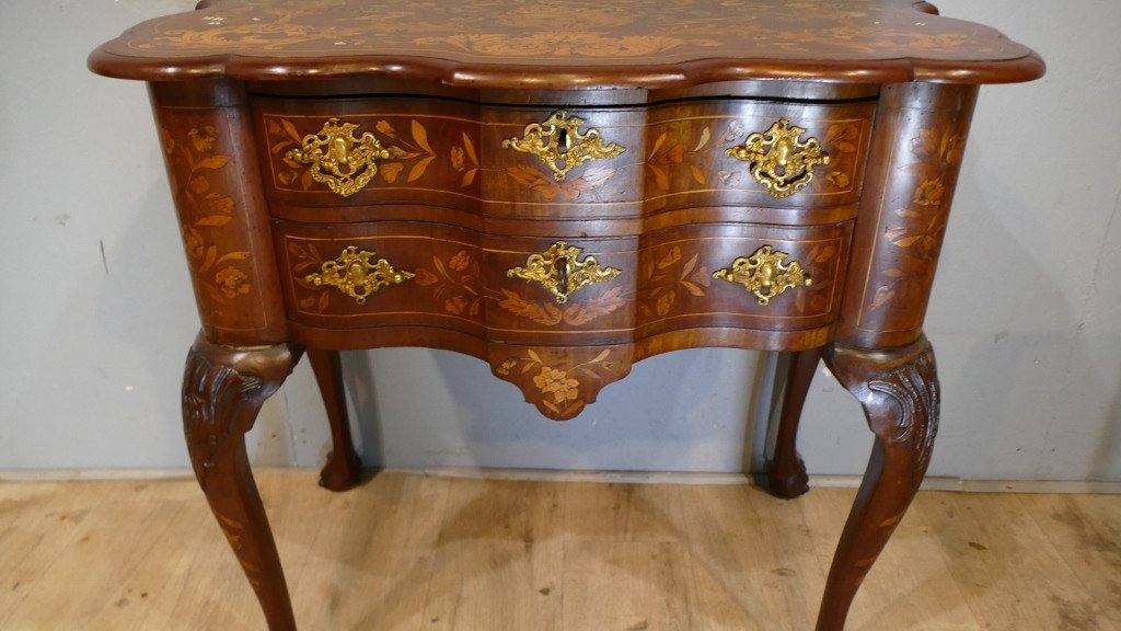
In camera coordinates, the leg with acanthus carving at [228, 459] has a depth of 44.1 in.
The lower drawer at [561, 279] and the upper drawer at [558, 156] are 4.6 in apart.
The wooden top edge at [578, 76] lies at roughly 35.8 in from the camera.
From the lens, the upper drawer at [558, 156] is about 38.4 in away.
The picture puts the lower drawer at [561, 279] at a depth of 40.5 in.
